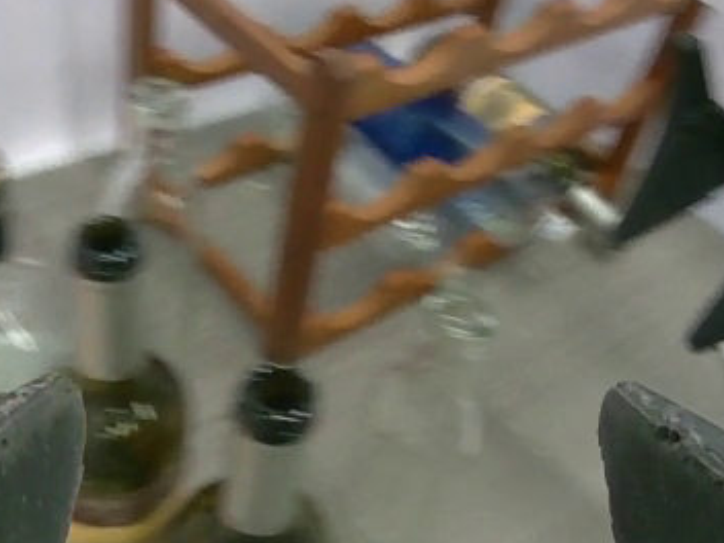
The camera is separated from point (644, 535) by 12 centimeters.
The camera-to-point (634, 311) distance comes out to 80 centimeters.
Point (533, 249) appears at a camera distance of 83 centimeters.
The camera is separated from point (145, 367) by 38 centimeters.
